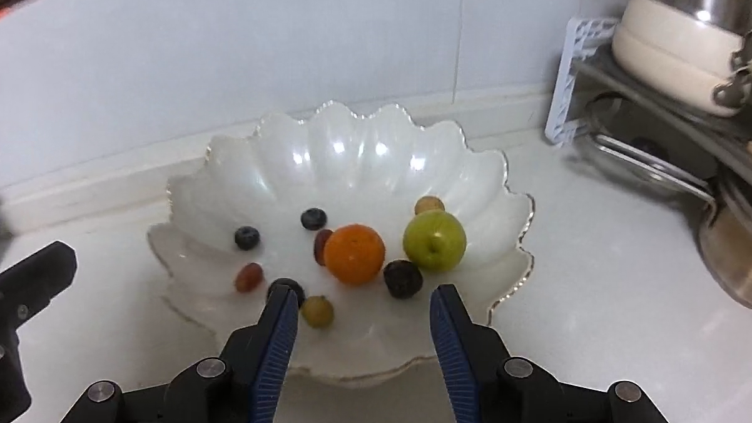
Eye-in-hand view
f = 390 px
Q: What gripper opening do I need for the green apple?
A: 0.047 meters.
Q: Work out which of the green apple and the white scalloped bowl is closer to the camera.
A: The green apple.
